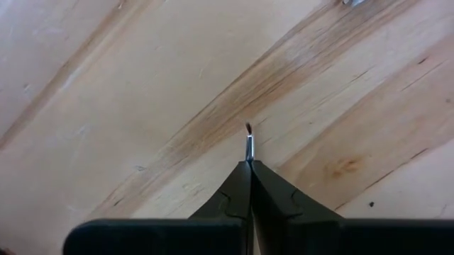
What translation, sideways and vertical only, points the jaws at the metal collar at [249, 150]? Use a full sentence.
Aligning the claw with the metal collar at [249, 150] in the gripper frame takes 0.0 centimetres to the left and 0.8 centimetres up.
